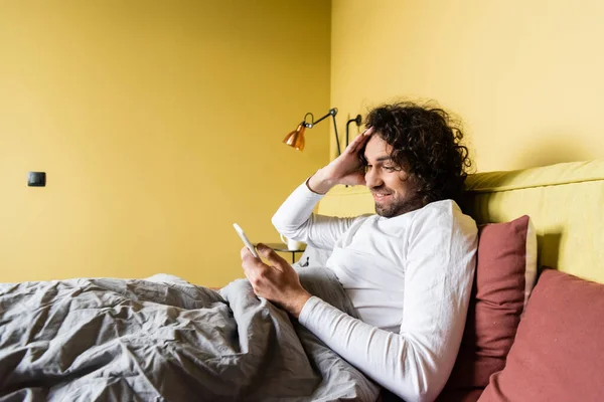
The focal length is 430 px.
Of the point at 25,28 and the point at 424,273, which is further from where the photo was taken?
the point at 25,28

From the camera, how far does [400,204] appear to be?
111 cm

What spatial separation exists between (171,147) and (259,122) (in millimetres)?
570

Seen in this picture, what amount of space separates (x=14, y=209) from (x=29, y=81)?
2.43ft

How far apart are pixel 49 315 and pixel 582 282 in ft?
2.80

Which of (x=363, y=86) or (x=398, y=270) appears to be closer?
(x=398, y=270)

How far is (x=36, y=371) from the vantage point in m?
0.62

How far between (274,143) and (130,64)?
39.0 inches

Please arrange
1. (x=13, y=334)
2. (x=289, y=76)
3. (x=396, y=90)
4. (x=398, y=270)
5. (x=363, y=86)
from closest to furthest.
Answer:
1. (x=13, y=334)
2. (x=398, y=270)
3. (x=396, y=90)
4. (x=363, y=86)
5. (x=289, y=76)

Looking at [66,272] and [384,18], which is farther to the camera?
[66,272]

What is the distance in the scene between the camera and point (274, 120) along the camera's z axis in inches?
111

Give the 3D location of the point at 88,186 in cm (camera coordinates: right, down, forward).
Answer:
(-127, -9, 257)

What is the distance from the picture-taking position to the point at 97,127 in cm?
258

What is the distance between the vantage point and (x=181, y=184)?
269 cm

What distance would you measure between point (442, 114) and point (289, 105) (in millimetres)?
1730

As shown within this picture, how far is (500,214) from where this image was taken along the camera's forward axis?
952mm

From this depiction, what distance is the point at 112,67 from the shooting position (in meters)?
2.61

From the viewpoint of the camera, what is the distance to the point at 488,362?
77 cm

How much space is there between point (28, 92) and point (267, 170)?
4.75 feet

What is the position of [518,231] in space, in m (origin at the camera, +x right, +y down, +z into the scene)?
(0.39, 0.06, 0.79)

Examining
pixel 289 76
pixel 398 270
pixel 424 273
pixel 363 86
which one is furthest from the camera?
pixel 289 76

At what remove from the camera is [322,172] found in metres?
1.40

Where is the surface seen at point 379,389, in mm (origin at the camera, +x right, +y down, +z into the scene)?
(138, 337, 776)
